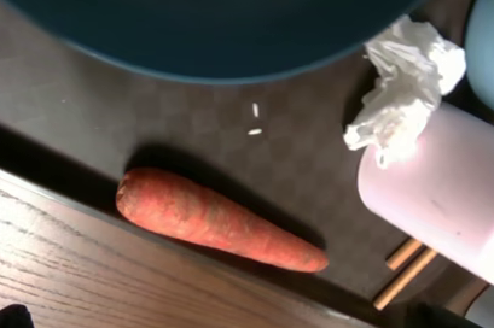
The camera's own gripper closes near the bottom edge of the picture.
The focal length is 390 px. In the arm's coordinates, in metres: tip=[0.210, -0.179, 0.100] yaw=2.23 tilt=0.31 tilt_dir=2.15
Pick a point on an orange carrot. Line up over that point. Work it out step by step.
Orange carrot: at (167, 204)
Where the gripper would land: (151, 169)
Error right in the picture ≈ 0.004 m
Error up in the picture ≈ -0.012 m
Picture right, in the arm's axes = (cos(yaw), sin(yaw)) = (cos(2.23), sin(2.23)) = (-0.612, 0.790)
Picture up, in the arm's axes = (-sin(yaw), cos(yaw)) = (-0.790, -0.612)
Move = error right × picture right + error up × picture up = 0.004 × (-0.612, 0.790) + (-0.012) × (-0.790, -0.612) = (0.007, 0.011) m
Goal = tip + move = (0.210, -0.179) + (0.007, 0.011) = (0.217, -0.168) m
Length of the move = √(0.007² + 0.011²) = 0.013 m
Lined up before moving (within 0.02 m)? 0.013 < 0.02, so yes
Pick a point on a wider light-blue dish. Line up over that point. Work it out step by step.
Wider light-blue dish: at (191, 24)
Where the gripper would land: (151, 169)
Error right in the picture ≈ 0.017 m
Error up in the picture ≈ 0.060 m
Picture right, in the arm's axes = (cos(yaw), sin(yaw)) = (cos(2.23), sin(2.23)) = (-0.612, 0.790)
Picture up, in the arm's axes = (-sin(yaw), cos(yaw)) = (-0.790, -0.612)
Move = error right × picture right + error up × picture up = 0.017 × (-0.612, 0.790) + 0.060 × (-0.790, -0.612) = (-0.058, -0.023) m
Goal = tip + move = (0.210, -0.179) + (-0.058, -0.023) = (0.152, -0.202) m
Length of the move = √((-0.058)² + (-0.023)²) = 0.062 m
Lined up before moving (within 0.02 m)? 0.062 ≥ 0.02, so no
